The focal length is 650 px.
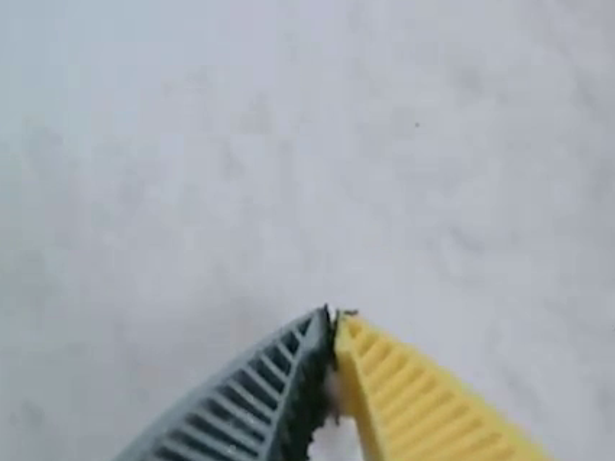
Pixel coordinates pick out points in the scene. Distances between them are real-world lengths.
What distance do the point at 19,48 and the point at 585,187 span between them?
0.17 m

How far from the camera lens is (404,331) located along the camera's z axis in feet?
0.52

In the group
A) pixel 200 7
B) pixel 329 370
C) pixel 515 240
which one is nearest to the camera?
pixel 329 370

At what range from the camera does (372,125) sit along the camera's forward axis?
0.584ft

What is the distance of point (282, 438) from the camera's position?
9.9cm

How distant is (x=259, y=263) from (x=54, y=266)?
5.7 centimetres

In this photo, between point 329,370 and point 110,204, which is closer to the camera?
point 329,370

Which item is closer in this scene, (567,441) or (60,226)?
(567,441)

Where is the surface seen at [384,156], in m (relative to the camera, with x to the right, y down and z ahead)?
(0.021, -0.020, 0.174)

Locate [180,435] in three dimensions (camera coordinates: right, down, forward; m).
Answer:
(-0.018, 0.030, 0.099)

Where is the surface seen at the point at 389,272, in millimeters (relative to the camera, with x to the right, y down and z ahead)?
(21, 11, 164)

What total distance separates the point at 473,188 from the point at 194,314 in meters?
0.08

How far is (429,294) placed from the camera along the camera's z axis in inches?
6.32

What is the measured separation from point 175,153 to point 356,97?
2.10 inches

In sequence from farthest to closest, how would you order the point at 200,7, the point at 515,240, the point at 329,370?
the point at 200,7
the point at 515,240
the point at 329,370

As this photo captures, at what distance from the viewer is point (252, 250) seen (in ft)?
0.57

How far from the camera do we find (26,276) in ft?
0.61

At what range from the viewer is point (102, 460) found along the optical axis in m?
0.17

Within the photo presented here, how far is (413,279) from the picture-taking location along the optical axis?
162 millimetres

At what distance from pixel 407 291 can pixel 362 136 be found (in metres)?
0.04

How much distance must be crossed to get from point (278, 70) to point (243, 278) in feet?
0.20

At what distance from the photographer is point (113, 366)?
173mm

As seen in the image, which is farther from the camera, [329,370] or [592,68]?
[592,68]
